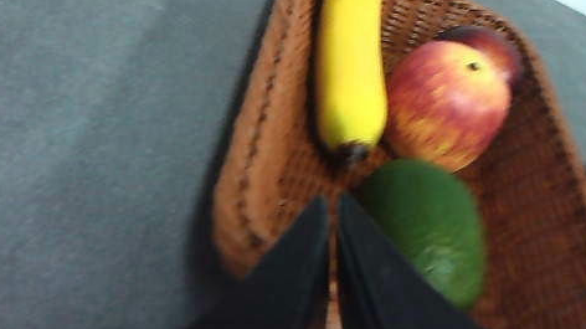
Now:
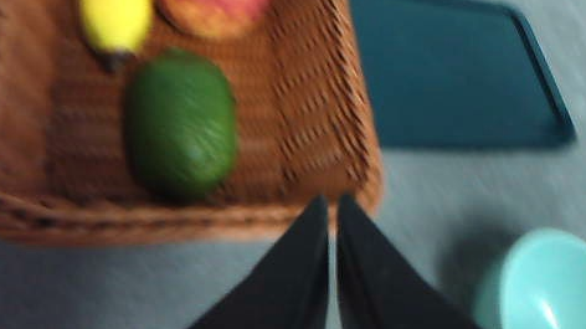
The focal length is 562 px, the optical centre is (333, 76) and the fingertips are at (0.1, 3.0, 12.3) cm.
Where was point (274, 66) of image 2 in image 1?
[494, 219]
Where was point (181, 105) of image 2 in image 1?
[431, 201]
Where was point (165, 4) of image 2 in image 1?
[396, 124]
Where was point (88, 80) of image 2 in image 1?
[311, 181]
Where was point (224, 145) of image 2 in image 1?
[471, 267]
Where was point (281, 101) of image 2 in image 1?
[505, 259]
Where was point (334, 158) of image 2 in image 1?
out of view
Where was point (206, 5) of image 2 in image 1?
[444, 125]
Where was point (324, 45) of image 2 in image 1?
[560, 194]
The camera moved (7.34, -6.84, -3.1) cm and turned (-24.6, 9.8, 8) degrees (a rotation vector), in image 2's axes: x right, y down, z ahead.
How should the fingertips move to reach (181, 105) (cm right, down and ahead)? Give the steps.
Same point in image 1: (431, 201)
Lens distortion: small
Corrected for the turn = (431, 201) rotated by (24.6, -9.8, -8) degrees = (332, -52)
Shift in y = -52 - 105 = -157 px
Pixels from centre = -52 - 76 = -128 px
Depth = (focal length * move down - pixels from centre * move ahead) / shift = (562 * (-6.84) - (-128) * (-3.1)) / (-157) = (-3844.08 - 396.8) / (-157) = -4240.88 / (-157) = 27.0 cm
Right of the camera = (x - centre x) * depth / focal length = (181 - 333) * 27.0 / 562 = -7.3 cm
Down from the camera = (y - centre y) * depth / focal length = (105 - 76) * 27.0 / 562 = 1.4 cm
Offset = (right, down, depth) - fingertips = (-7.3, 1.4, 27.0) - (0.1, 3.0, 12.3) = (-7.4, -1.6, 14.7) cm
Would closing now pinch that exact spot? no
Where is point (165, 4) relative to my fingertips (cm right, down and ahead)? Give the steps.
Same point in image 1: (396, 124)
Lens distortion: small
Corrected for the turn = (396, 124) rotated by (24.6, -9.8, -8) degrees = (288, -128)
Shift in y = -128 - 4 = -132 px
Pixels from centre = -128 - 76 = -204 px
Depth = (focal length * move down - pixels from centre * move ahead) / shift = (562 * (-6.84) - (-204) * (-3.1)) / (-132) = (-3844.08 - 632.4) / (-132) = -4476.48 / (-132) = 33.9 cm
Right of the camera = (x - centre x) * depth / focal length = (165 - 333) * 33.9 / 562 = -10.1 cm
Down from the camera = (y - centre y) * depth / focal length = (4 - 76) * 33.9 / 562 = -4.3 cm
Offset = (right, down, depth) - fingertips = (-10.1, -4.3, 33.9) - (0.1, 3.0, 12.3) = (-10.2, -7.3, 21.6) cm
Would closing now pinch that exact spot? no
